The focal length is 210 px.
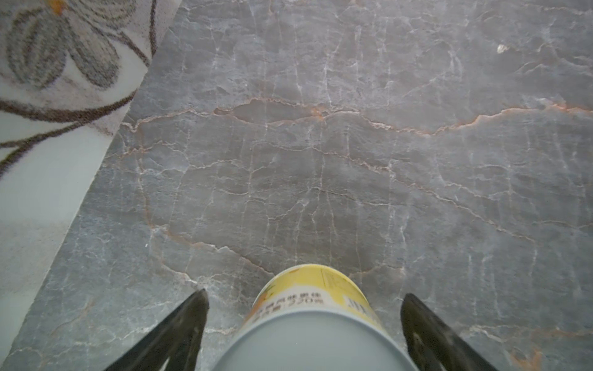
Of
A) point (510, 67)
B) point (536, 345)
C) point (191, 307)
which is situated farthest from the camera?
point (510, 67)

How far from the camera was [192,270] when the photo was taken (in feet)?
0.410

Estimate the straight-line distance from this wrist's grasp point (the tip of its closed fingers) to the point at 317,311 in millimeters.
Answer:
34

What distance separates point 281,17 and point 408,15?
0.091 m

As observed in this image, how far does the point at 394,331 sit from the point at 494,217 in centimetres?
8.9

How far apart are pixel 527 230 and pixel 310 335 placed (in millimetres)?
149

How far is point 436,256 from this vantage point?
124 mm

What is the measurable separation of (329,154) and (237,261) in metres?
0.084

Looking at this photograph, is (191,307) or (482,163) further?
(482,163)

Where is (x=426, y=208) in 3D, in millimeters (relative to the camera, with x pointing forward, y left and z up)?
(128, -76, -15)

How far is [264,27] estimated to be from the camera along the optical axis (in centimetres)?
14.9

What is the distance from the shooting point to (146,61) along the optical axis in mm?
188

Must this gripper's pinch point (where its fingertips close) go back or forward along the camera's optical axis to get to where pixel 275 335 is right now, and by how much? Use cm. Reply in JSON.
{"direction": "back", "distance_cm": 3.1}

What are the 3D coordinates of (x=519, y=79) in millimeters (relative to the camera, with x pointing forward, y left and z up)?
(140, -147, 66)

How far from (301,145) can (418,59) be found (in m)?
0.099

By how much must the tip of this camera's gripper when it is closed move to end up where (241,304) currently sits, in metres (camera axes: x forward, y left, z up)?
(0.028, 0.036, -0.016)

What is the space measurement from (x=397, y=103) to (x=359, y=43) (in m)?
0.049

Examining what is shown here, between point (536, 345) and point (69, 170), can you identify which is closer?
point (536, 345)

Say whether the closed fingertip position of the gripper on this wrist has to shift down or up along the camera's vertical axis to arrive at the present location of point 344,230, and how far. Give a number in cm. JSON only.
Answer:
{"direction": "up", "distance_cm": 2.4}

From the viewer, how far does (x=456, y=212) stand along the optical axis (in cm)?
12.8

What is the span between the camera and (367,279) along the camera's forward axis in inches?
4.83

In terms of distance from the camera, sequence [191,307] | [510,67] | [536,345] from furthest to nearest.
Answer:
[510,67]
[536,345]
[191,307]

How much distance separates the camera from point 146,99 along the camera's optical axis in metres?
0.142

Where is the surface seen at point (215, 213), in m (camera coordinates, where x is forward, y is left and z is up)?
(0.130, 0.055, -0.018)

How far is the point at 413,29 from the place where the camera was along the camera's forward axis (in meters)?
0.147

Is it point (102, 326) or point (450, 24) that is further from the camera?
point (450, 24)

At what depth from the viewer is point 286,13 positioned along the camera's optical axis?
0.150 m
